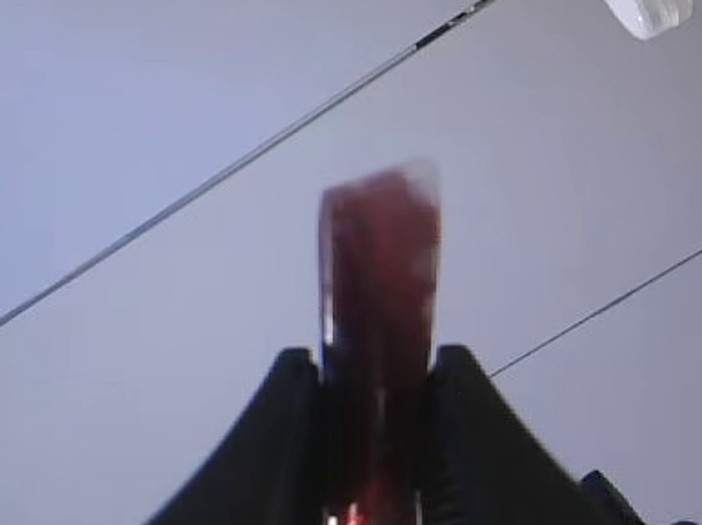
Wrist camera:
**Question:** Need depth of point 693,40 from the camera. Report lengths in cm.
**Answer:** Approx. 98.7 cm

**Question:** distance camera point 671,117
Report lengths in cm.
**Answer:** Approx. 101.3 cm

**Question:** How far do you reckon point 99,109 is from point 461,217 in cm?
**Answer:** Approx. 44.6 cm

**Question:** please estimate depth for point 511,376
Report lengths in cm.
**Answer:** Approx. 111.0 cm

**Question:** Range to point 137,33 in cm?
**Answer:** Approx. 102.6 cm

**Question:** the depth at point 99,109 in cm?
**Answer:** Approx. 105.3 cm

**Question:** Judge whether point 461,217 lies more than 200 cm away from the camera. True or false?
**Answer:** False

**Question:** I want to know how far point 551,438 is from the camera. Report lengths in cm.
**Answer:** Approx. 113.0 cm

